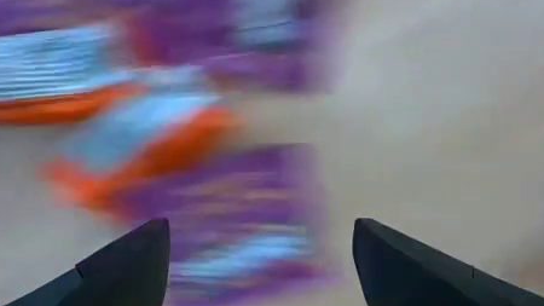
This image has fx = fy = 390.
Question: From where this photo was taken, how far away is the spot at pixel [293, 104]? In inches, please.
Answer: Roughly 7 in.

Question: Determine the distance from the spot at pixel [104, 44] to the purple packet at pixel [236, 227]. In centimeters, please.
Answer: I get 10 cm.

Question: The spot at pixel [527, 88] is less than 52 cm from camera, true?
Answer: yes

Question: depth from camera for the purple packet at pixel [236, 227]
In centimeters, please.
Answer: Around 19 cm.

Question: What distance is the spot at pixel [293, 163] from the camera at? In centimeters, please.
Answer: Roughly 19 cm from the viewpoint.

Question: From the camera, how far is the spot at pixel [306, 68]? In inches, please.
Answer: 7 in.

